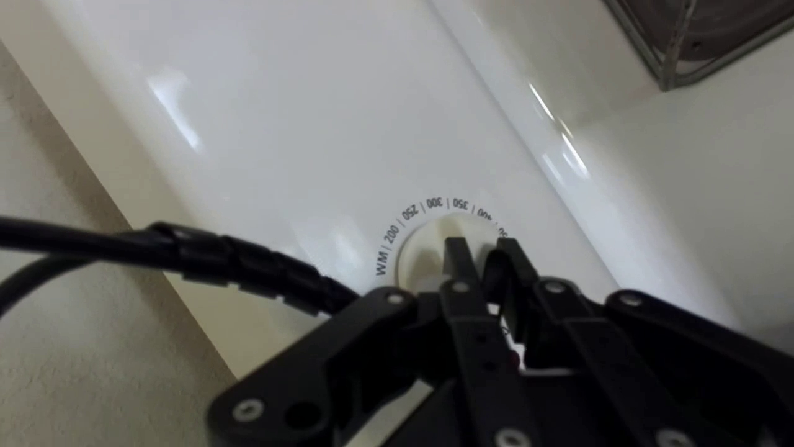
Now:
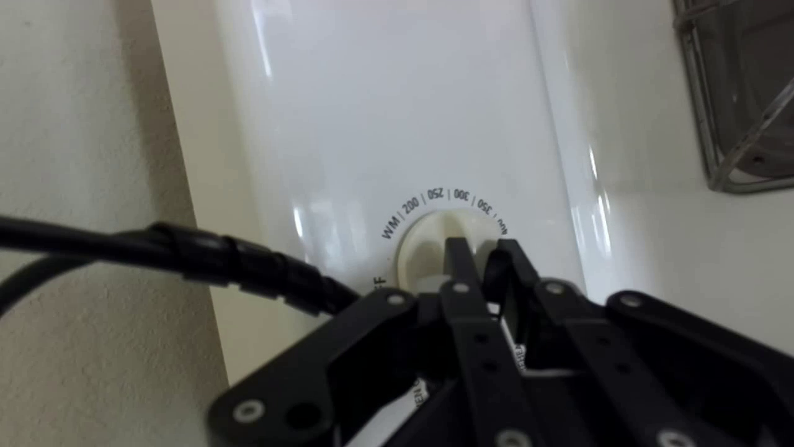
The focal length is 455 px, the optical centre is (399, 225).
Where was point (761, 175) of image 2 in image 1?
[705, 58]
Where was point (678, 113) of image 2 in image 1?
[605, 29]
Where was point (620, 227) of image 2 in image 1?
[594, 156]
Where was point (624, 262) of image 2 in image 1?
[611, 187]
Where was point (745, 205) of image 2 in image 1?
[701, 92]
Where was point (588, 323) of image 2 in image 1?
on the gripper
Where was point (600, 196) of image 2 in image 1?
[563, 134]
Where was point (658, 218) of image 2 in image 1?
[626, 135]
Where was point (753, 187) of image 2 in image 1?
[703, 72]
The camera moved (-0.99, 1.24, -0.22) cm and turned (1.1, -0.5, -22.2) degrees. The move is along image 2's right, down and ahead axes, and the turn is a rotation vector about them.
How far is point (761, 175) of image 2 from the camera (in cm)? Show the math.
In image 1: (705, 58)
Lens distortion: small
Corrected for the turn = (705, 58) rotated by (-1.1, 0.5, 22.2) degrees = (748, 195)
Shift in y = 195 - 175 = 20 px
Pixels from centre = 195 - 225 = -30 px
Depth = (focal length × move down - pixels from centre × move ahead) / shift = (455 × 1.24 - (-30) × (-0.22)) / 20 = (564.2 - 6.6) / 20 = 557.6 / 20 = 27.9 cm
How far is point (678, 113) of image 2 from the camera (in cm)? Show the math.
In image 1: (605, 29)
Lens distortion: small
Corrected for the turn = (605, 29) rotated by (-1.1, 0.5, 22.2) degrees = (666, 131)
Shift in y = 131 - 113 = 18 px
Pixels from centre = 131 - 225 = -94 px
Depth = (focal length × move down - pixels from centre × move ahead) / shift = (455 × 1.24 - (-94) × (-0.22)) / 18 = (564.2 - 20.68) / 18 = 543.52 / 18 = 30.2 cm
